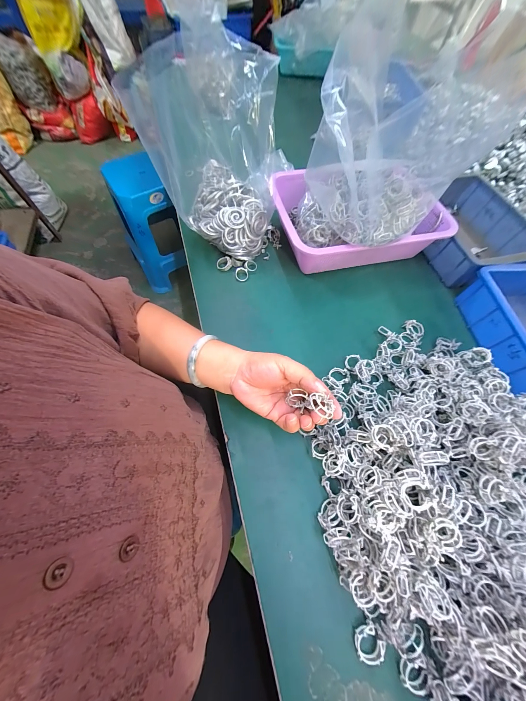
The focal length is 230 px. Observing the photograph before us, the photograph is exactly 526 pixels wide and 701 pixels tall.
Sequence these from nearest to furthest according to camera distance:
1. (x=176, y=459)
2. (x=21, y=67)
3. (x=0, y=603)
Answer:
(x=0, y=603) < (x=176, y=459) < (x=21, y=67)

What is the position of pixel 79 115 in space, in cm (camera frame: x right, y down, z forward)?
(-131.5, -168.5, 166.7)

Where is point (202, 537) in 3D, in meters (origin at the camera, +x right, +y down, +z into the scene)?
(-0.055, 0.169, 0.211)

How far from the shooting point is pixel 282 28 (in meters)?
0.775

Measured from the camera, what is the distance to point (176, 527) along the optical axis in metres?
0.182

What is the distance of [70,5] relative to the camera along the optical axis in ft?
3.901

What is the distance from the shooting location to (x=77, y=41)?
4.370 feet

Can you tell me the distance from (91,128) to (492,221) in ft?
8.245

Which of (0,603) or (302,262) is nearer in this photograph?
(0,603)

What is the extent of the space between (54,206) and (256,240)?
1626 mm

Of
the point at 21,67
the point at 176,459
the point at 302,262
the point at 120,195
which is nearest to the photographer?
the point at 176,459

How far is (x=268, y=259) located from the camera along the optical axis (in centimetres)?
45.6

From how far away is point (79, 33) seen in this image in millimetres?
1293

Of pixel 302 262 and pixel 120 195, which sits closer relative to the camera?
pixel 302 262

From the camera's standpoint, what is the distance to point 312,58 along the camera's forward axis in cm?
79.5

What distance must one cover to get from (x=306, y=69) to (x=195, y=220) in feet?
2.916

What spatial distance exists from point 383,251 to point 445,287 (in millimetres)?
159

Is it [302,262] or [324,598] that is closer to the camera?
[324,598]

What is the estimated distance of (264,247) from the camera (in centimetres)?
46.0

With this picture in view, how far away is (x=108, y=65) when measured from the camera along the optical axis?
4.612 ft

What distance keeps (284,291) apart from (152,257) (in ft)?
3.216

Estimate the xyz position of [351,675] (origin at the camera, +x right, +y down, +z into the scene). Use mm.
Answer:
(85, 310, 222)

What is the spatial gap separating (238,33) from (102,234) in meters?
1.492
